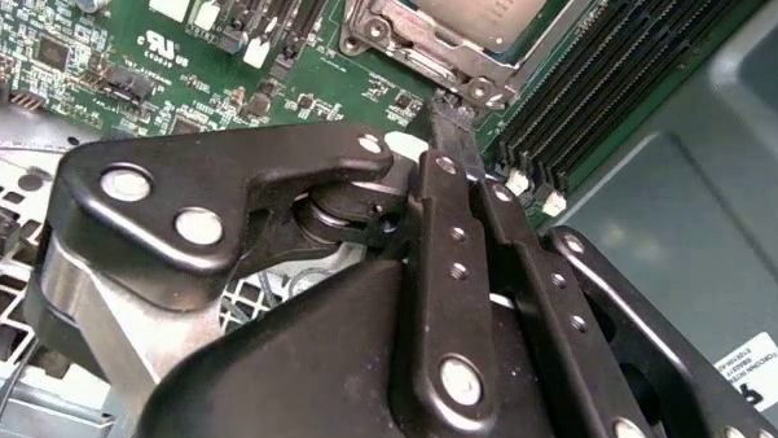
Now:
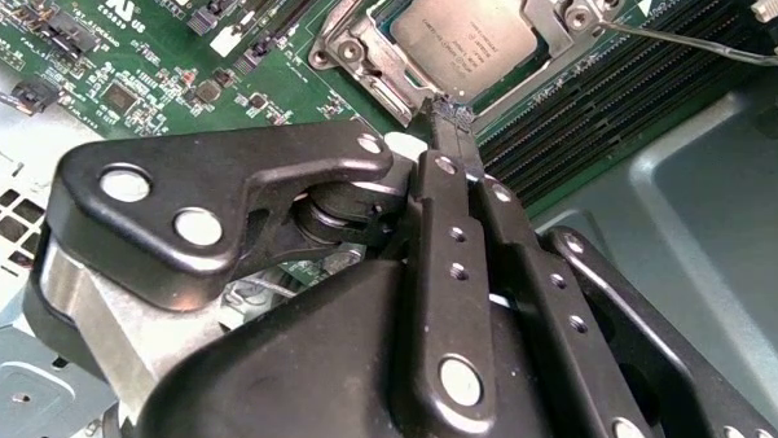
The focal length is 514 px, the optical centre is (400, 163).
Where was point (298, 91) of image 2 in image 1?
[340, 82]
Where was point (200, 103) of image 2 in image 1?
[255, 117]
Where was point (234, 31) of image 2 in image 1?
[262, 41]
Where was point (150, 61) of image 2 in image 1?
[201, 90]
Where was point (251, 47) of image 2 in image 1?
[281, 51]
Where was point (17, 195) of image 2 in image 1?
hidden
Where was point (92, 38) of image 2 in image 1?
[147, 83]
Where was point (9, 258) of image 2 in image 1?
hidden
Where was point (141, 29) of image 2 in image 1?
[185, 62]
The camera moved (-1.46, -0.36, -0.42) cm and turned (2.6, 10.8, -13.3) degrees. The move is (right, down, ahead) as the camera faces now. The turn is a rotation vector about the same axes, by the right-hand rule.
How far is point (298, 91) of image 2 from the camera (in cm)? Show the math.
In image 1: (340, 82)
Lens distortion: small
With the camera's turn undone = (340, 82) rotated by (-2.6, -10.8, 13.3) degrees = (259, 80)
Parallax in x = 259 − 298 = -39 px
Pixels from centre = 259 − 400 = -141 px
Depth = (focal length × move right − pixels from centre × move ahead) ÷ parallax = (514 × (-1.46) − (-141) × (-0.42)) ÷ (-39) = (-750.44 − 59.22) ÷ (-39) = -809.66 ÷ (-39) = 20.8 cm
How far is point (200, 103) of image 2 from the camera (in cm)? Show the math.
In image 1: (255, 117)
Lens distortion: small
With the camera's turn undone = (255, 117) rotated by (-2.6, -10.8, 13.3) degrees = (158, 92)
Parallax in x = 158 − 200 = -42 px
Pixels from centre = 158 − 400 = -242 px
Depth = (focal length × move right − pixels from centre × move ahead) ÷ parallax = (514 × (-1.46) − (-242) × (-0.42)) ÷ (-42) = (-750.44 − 101.64) ÷ (-42) = -852.08 ÷ (-42) = 20.3 cm
